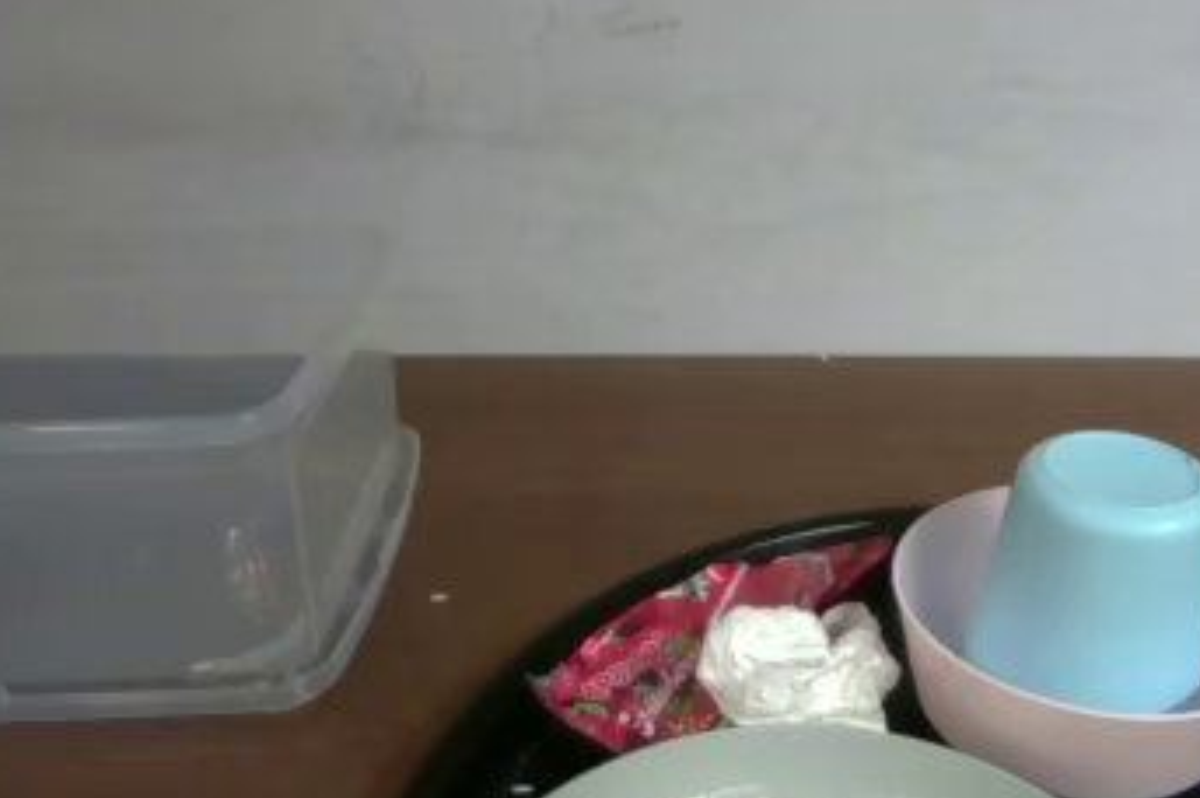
**Does the white tissue measure less than 8 centimeters from side to side? Reply YES or NO.**
YES

**The length of the white tissue is what in centimetres?**
6.0 centimeters

**How far from the white tissue near (795, 666) is the red wrapper near (624, 694) in centimetres?**
5.6 centimeters

